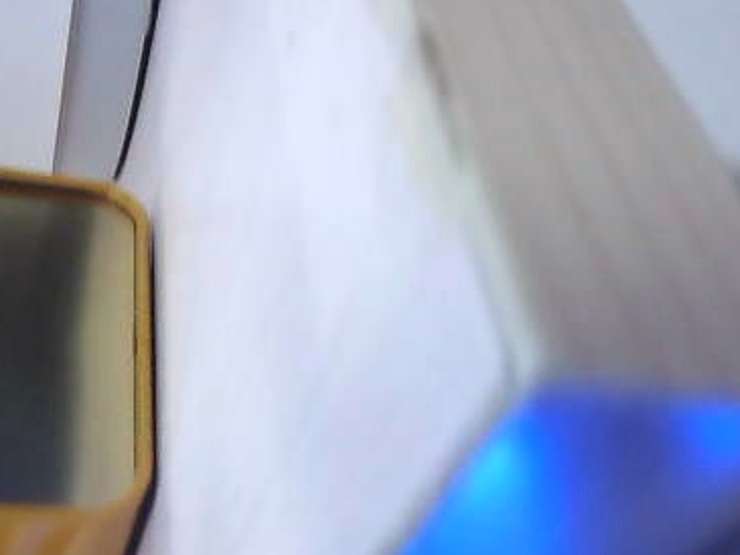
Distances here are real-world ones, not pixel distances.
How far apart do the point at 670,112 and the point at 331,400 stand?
35 mm

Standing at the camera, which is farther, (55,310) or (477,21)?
(55,310)

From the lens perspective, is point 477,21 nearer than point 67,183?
Yes

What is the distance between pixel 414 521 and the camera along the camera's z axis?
59mm

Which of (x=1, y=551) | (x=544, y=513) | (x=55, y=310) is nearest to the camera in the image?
(x=544, y=513)

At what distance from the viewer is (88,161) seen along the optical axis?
0.881ft

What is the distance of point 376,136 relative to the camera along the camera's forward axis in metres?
0.07

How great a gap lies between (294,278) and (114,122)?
0.603 ft

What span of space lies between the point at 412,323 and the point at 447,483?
0.040 feet

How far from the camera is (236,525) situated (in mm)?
104

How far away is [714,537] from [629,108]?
0.03 m

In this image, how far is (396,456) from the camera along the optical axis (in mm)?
63

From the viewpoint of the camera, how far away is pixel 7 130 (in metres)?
0.25

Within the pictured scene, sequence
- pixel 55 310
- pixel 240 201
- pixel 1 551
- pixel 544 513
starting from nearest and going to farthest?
pixel 544 513, pixel 240 201, pixel 1 551, pixel 55 310

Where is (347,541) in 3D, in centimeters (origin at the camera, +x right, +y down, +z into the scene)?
(-0.2, 2.0, 7.0)

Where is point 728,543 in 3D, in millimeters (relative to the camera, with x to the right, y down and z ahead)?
(25, 18, 64)

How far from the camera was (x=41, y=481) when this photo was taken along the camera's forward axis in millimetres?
149

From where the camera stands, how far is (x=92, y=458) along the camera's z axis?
0.508 ft

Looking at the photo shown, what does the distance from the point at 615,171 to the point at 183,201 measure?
0.370 feet

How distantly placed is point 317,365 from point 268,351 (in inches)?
0.70

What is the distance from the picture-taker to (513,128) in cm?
6.4

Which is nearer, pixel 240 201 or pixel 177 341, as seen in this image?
pixel 240 201

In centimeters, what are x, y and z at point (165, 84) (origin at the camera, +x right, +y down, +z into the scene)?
(-4.6, -4.4, 21.0)
